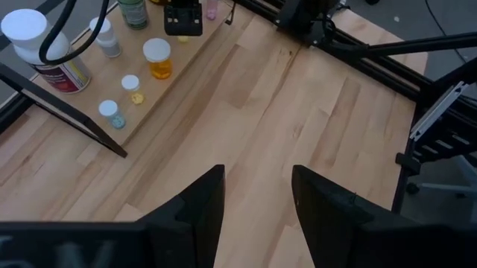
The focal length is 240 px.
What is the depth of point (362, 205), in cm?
6.9
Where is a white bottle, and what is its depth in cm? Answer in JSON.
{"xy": [25, 25], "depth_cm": 31.1}
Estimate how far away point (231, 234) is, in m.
0.43
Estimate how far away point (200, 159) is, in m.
0.47
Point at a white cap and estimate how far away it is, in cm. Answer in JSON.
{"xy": [156, 48], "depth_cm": 40.9}
